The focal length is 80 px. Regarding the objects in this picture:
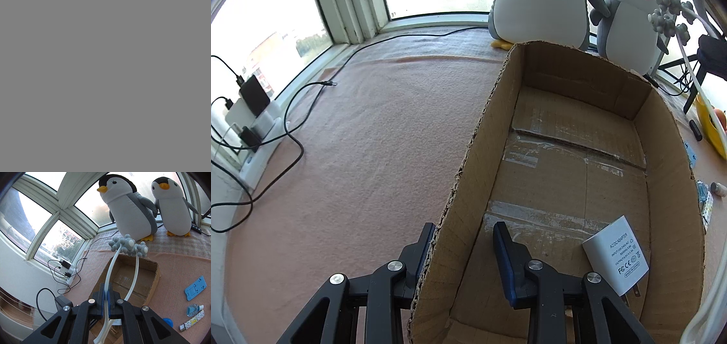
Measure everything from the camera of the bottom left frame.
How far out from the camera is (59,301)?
0.583 ft

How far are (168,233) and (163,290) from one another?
212 millimetres

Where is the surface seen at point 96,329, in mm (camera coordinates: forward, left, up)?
(202, 29, -213)

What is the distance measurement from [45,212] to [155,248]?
0.763m

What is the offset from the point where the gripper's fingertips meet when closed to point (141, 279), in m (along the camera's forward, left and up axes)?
(0.107, -0.112, -0.011)

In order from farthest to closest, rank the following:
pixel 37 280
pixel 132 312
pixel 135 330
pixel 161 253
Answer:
pixel 37 280 → pixel 161 253 → pixel 132 312 → pixel 135 330

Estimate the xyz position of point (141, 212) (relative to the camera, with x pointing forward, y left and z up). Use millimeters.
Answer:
(218, -123, 177)

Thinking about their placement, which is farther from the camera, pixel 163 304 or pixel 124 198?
pixel 124 198

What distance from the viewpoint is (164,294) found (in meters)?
0.172

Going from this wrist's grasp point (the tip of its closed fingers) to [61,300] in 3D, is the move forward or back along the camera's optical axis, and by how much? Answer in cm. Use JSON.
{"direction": "forward", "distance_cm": 5.5}

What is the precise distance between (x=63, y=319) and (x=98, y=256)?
0.428 meters

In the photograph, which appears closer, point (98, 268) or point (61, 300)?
point (61, 300)

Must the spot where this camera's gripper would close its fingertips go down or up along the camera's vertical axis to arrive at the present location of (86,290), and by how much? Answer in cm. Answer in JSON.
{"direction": "down", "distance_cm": 9.8}

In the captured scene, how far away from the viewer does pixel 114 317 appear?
0.064m

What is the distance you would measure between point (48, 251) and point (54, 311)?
1.527ft

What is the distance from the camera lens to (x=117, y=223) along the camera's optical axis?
12.23 inches

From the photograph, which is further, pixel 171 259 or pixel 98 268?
pixel 98 268

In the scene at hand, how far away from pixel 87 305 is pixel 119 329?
0.217 meters

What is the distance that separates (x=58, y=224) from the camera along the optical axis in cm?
50.6

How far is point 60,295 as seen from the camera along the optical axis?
0.685 feet

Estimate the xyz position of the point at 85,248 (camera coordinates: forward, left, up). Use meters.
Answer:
(0.646, 0.168, 0.129)

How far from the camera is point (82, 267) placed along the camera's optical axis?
533 millimetres

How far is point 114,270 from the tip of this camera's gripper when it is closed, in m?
0.182

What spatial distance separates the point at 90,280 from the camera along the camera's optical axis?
413 millimetres

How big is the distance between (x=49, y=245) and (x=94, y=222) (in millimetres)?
390

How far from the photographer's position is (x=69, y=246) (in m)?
0.600

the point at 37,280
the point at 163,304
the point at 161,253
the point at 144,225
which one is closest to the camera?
the point at 163,304
